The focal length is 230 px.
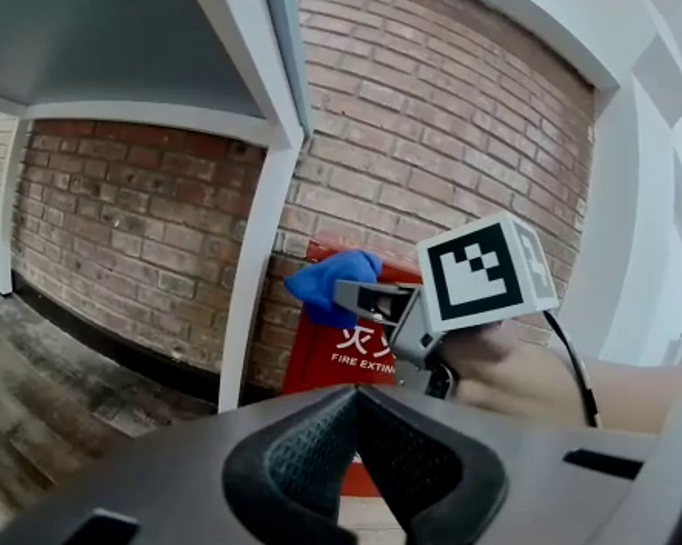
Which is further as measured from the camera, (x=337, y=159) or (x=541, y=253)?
(x=337, y=159)

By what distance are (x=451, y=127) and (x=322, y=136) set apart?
332mm

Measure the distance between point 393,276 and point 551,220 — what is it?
26.05 inches

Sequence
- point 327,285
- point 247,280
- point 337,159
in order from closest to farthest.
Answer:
point 327,285 < point 247,280 < point 337,159

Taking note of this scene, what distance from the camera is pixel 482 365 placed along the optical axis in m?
0.14

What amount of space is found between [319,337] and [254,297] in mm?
206

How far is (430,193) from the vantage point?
52.8 cm

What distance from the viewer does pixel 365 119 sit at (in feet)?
1.61

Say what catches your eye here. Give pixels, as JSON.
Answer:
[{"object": "black baseboard", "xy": [96, 330]}]

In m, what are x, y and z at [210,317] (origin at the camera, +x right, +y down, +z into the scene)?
(-0.331, 0.114, 0.546)

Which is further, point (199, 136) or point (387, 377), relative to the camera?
point (199, 136)

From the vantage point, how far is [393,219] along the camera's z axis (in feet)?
1.75

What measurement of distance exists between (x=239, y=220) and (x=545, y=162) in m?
0.89

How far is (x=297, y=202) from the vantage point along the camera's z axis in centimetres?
51.4

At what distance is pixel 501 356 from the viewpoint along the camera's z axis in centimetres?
13.8

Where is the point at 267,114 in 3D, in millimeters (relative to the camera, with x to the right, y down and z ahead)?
(-108, -225, 290)

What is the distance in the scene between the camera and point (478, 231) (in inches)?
5.18

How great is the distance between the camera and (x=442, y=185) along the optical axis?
1.728 feet
